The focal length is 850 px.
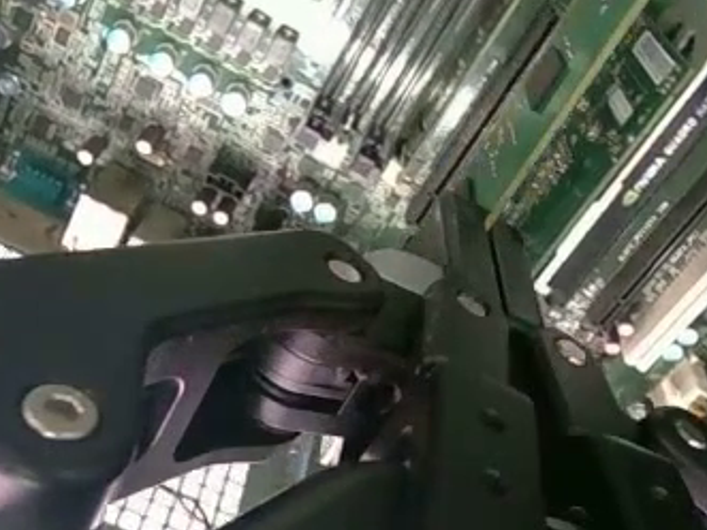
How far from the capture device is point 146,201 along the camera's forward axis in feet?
1.02

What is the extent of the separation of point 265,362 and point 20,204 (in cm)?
22.3

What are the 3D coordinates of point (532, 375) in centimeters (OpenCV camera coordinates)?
(2.7, 1.6, 12.4)

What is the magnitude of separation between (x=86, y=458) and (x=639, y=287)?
26.8cm

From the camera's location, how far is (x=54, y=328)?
0.08 meters

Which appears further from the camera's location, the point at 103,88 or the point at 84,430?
the point at 103,88

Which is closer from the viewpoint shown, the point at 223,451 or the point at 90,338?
the point at 90,338

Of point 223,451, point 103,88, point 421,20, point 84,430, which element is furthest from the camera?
point 103,88

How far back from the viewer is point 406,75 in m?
0.28

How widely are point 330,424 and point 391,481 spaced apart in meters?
0.03

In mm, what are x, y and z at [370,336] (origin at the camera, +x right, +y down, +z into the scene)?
(3, 10, 118)

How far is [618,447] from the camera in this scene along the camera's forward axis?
9.9 cm

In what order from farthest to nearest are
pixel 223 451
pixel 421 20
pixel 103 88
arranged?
pixel 103 88 > pixel 421 20 > pixel 223 451

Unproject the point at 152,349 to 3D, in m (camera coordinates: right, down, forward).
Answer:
(-0.020, 0.009, 0.087)

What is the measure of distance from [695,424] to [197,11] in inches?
8.34

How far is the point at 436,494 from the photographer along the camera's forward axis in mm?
78

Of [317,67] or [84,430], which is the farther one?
[317,67]

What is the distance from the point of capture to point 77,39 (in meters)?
0.29

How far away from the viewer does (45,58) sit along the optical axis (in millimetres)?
295

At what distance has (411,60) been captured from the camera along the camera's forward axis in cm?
28.0

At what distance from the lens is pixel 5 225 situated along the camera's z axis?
296 millimetres

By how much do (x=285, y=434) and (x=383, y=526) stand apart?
32 mm

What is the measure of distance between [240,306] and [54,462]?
0.111ft
